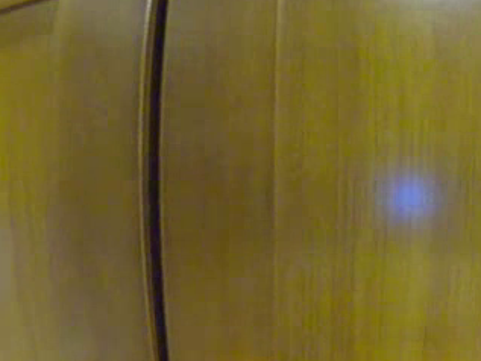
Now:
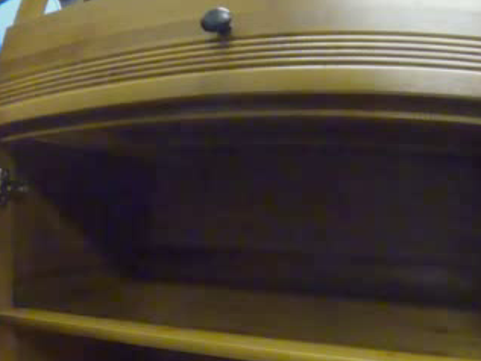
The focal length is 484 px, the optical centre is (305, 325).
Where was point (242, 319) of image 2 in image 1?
out of view
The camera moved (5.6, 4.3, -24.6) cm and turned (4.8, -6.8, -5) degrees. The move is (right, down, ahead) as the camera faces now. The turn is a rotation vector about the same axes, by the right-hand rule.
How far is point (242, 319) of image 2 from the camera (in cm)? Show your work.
In image 1: out of view, so can't triangulate
Depth ~ 47.8 cm
